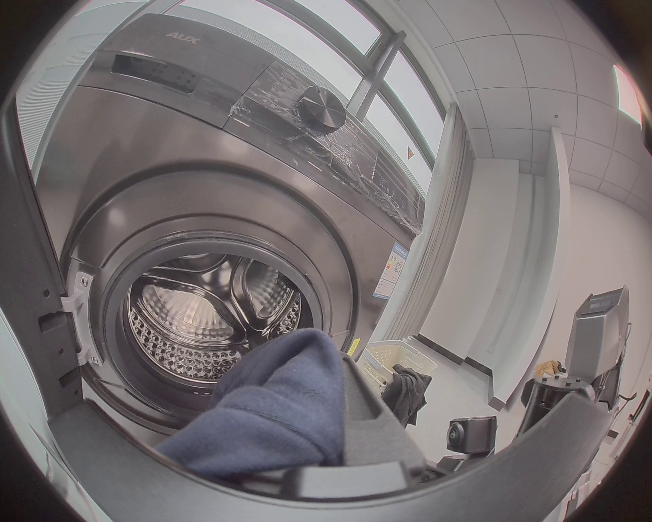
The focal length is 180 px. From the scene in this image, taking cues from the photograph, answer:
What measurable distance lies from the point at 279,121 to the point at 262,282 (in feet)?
1.50

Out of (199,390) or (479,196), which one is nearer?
(199,390)

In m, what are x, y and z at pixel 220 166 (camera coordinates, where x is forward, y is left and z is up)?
(0.142, 0.102, 0.091)

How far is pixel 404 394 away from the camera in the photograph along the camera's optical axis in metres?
0.45

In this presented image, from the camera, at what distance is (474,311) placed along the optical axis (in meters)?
1.69

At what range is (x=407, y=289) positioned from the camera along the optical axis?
1.46 meters

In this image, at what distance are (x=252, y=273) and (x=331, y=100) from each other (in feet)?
1.47

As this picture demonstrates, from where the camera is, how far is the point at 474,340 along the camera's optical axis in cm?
166.4

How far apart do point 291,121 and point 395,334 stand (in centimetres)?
185.1

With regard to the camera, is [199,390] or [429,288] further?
[429,288]

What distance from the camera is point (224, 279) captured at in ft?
1.42

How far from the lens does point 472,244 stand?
1900 millimetres

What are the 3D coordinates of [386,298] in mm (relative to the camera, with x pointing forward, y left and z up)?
(349, -124, -80)

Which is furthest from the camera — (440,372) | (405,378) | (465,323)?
(465,323)

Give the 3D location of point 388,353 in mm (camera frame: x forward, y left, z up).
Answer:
(828, -329, -491)

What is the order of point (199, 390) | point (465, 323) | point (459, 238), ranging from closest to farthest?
1. point (199, 390)
2. point (465, 323)
3. point (459, 238)

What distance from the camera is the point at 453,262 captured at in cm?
204.1

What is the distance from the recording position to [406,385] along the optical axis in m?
0.46

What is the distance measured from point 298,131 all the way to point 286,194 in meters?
0.07

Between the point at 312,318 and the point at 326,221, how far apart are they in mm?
146

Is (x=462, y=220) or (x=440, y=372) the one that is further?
(x=462, y=220)

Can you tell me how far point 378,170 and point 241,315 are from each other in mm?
514

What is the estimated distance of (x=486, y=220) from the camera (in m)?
1.81
